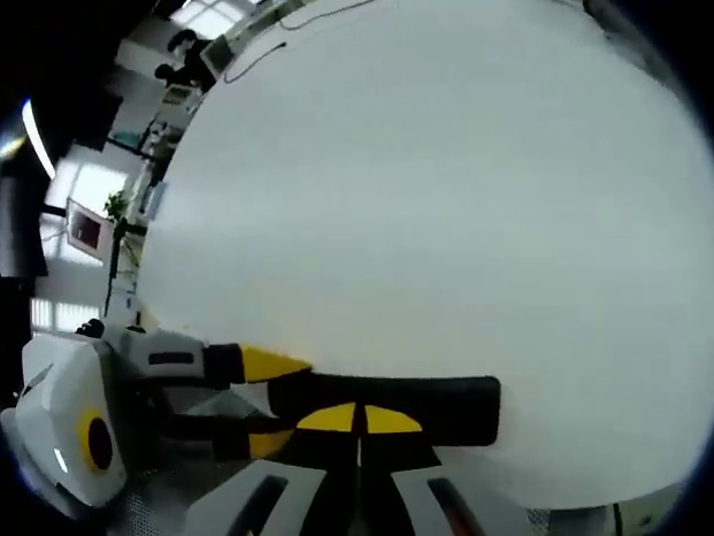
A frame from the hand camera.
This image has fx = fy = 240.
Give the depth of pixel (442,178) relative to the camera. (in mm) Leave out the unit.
137
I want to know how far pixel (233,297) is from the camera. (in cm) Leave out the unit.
21.2
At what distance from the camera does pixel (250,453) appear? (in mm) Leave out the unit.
104
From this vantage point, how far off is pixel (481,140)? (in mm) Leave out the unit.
128
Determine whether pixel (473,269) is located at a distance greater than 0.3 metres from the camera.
No.
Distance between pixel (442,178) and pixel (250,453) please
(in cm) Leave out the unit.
20.6
